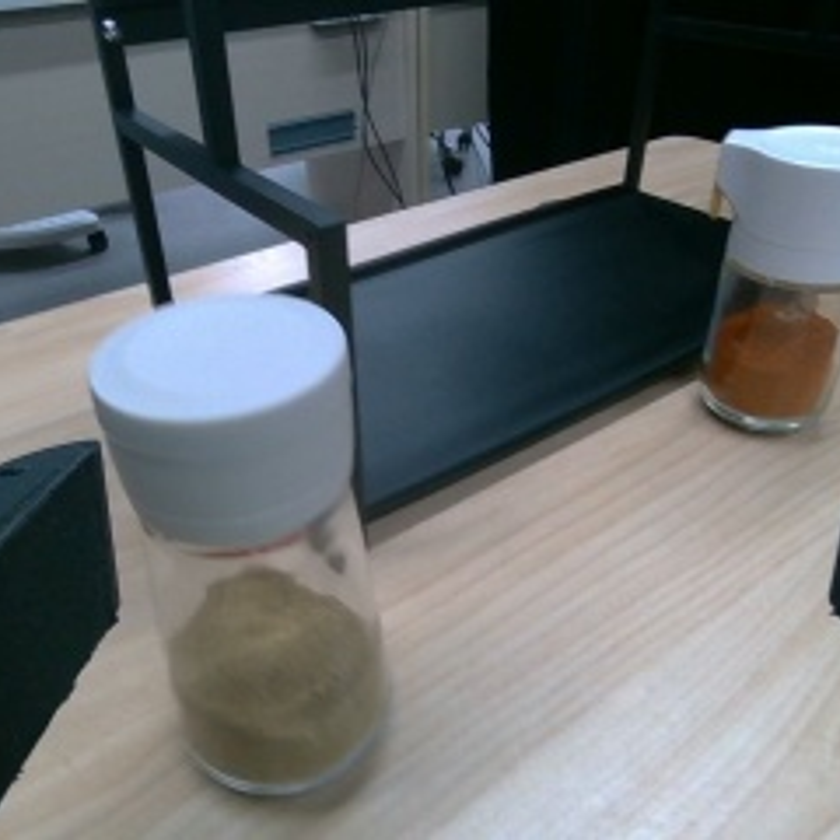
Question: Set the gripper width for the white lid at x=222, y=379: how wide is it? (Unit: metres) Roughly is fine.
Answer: 0.06

